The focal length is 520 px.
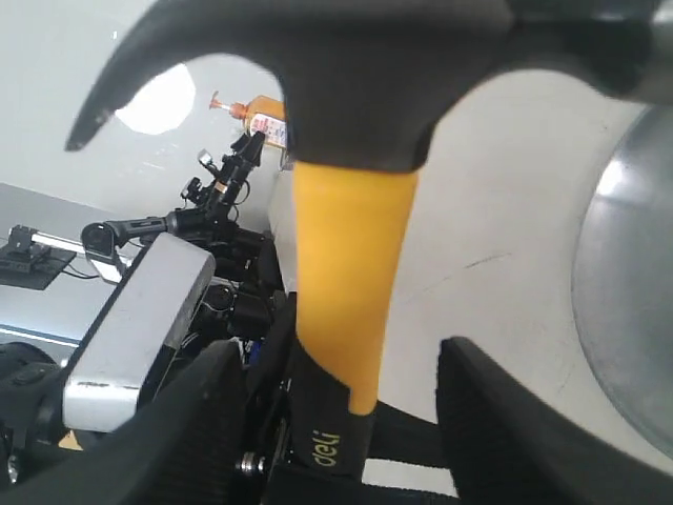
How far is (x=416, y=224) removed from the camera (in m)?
0.58

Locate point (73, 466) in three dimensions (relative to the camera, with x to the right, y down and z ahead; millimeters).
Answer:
(-35, 31, 70)

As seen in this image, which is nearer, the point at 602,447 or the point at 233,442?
the point at 602,447

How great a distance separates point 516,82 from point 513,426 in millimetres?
439

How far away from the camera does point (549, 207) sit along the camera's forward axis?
0.37 m

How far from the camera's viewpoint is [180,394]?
0.298 ft

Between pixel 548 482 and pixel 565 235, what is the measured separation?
305 millimetres

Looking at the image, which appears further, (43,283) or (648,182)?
(43,283)

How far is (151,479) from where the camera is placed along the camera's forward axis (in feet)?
0.22

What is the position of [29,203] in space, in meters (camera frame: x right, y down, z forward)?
(-1.058, -0.096, 1.815)

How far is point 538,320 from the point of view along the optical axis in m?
0.34

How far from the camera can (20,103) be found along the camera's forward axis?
171.0 cm

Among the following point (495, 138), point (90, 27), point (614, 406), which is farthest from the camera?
point (90, 27)

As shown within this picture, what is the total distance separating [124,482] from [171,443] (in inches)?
0.42

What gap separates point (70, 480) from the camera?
66 millimetres

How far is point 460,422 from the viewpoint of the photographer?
0.339ft

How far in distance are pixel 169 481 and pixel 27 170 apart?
2.00 metres
